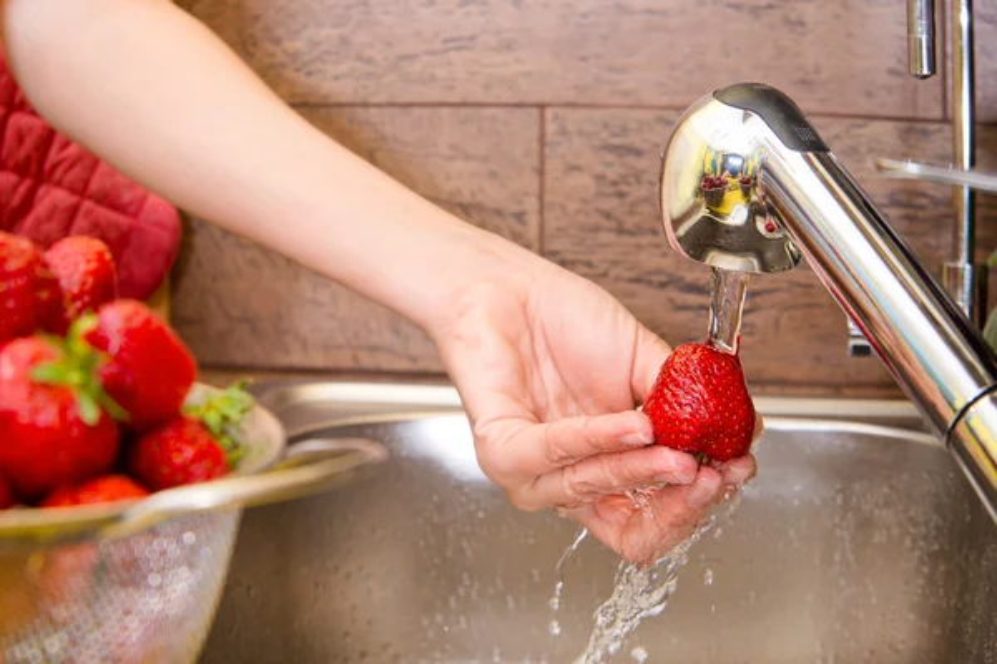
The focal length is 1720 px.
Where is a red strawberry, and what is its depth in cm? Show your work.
Pixel: (193, 442)
Edges: (138, 478), (253, 402)
Size in pixels = √((253 − 138)² + (478 − 402)²) = 138 px
Actual size ≈ 4.6 cm
Distance from the camera = focal length × actual size ÷ size in pixels = 1720 × 4.6 ÷ 138 = 57.3 cm
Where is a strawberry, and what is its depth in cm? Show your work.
Pixel: (142, 362)
Edges: (113, 301), (168, 419)
Size in pixels = √((168 − 113)² + (419 − 301)²) = 130 px
Actual size ≈ 4.4 cm
Distance from the camera = focal length × actual size ÷ size in pixels = 1720 × 4.4 ÷ 130 = 58.2 cm
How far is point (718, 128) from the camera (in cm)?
50.6
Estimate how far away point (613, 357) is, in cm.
66.7
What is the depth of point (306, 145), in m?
0.691
